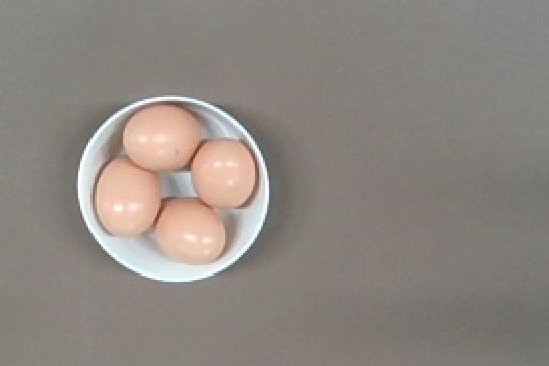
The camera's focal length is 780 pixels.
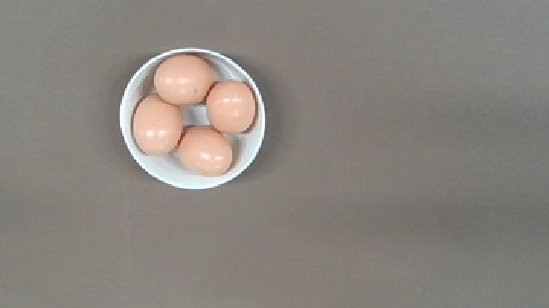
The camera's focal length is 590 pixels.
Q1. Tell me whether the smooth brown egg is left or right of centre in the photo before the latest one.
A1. left

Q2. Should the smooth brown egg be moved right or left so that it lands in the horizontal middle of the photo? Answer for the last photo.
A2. right

